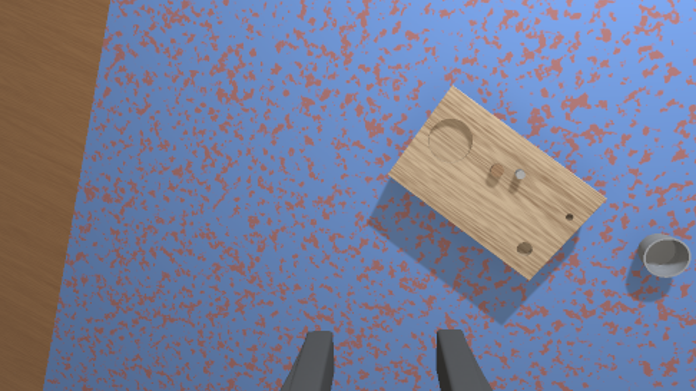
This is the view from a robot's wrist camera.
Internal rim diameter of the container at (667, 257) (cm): 3.9 cm
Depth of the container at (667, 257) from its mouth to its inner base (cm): 2.1 cm
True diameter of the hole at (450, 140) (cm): 4.4 cm
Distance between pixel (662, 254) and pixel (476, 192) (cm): 21.1 cm
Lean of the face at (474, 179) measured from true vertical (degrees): 90°
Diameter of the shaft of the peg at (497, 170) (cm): 1.2 cm
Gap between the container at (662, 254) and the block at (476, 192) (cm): 7.1 cm
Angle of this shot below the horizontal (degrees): 69°
